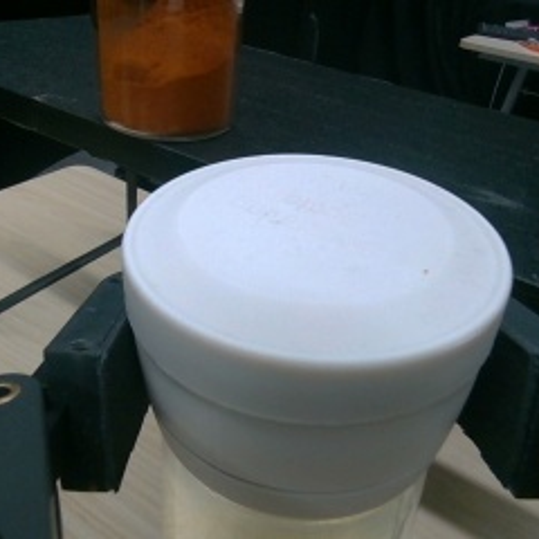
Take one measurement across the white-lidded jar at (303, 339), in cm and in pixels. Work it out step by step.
Real span ≈ 4.8 cm
Opposite edges: (135, 339), (492, 339)
Span in pixels = 492 − 135 = 357 px
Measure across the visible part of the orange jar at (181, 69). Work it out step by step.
Real span ≈ 5.2 cm
Opposite edges: (99, 69), (234, 69)
Span in pixels = 234 − 99 = 135 px
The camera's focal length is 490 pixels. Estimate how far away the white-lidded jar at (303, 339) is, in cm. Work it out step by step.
Distance = focal length × real span ÷ span in pixels = 490 × 4.8 ÷ 357 = 6.6 cm
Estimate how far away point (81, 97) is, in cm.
22.4
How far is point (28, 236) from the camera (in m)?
0.50
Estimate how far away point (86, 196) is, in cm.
58.5
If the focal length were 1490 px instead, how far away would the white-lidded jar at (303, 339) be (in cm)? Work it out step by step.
Distance = focal length × real span ÷ span in pixels = 1490 × 4.8 ÷ 357 = 20.0 cm
